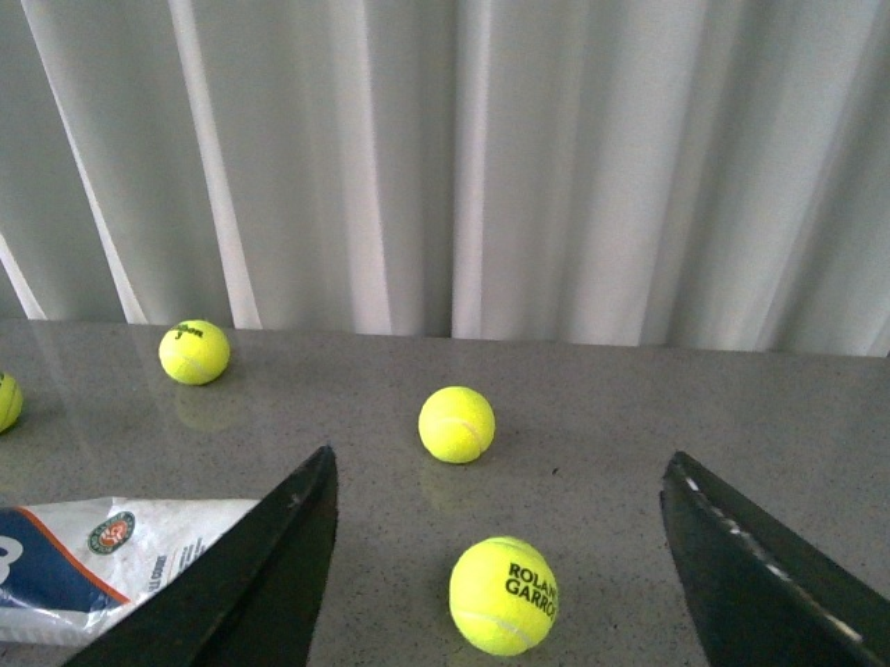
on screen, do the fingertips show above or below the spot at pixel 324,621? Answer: above
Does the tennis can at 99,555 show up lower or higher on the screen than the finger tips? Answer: lower
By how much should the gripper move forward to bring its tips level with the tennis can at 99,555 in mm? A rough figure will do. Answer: 155 mm
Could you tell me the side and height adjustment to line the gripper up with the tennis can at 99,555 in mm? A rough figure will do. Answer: left 227 mm; down 221 mm
